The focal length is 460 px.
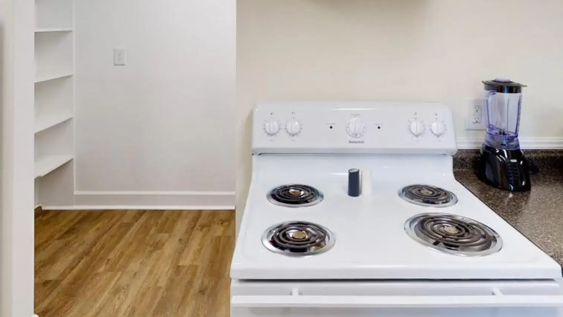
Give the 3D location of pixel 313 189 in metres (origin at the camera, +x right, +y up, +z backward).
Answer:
(0.11, -0.10, -1.55)

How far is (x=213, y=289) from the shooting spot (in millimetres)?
2546

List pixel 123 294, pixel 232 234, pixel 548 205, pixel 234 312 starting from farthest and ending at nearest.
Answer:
pixel 232 234
pixel 123 294
pixel 548 205
pixel 234 312

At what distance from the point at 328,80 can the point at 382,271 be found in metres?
0.89

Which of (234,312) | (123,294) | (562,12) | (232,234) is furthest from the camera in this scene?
(232,234)

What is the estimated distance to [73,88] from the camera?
3526mm

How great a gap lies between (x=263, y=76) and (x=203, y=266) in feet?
4.74

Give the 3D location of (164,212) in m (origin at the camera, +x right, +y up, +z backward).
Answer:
(-0.90, -0.40, -3.65)

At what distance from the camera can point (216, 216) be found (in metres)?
3.59

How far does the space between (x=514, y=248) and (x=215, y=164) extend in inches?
108

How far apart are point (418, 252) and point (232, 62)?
8.60ft

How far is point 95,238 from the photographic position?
3.20 m

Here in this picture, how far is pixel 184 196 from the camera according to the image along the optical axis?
3.68 m

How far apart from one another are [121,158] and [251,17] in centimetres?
229

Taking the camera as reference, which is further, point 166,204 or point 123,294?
point 166,204

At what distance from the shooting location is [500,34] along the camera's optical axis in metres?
1.70

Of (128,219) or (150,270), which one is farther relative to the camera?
(128,219)

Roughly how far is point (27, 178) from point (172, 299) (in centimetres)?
95

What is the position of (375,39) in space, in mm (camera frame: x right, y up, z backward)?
(364, 465, -1730)

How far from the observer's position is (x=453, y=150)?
163cm

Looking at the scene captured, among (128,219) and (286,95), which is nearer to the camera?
(286,95)

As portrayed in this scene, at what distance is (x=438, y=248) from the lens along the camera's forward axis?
1134 mm

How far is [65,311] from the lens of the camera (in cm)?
237
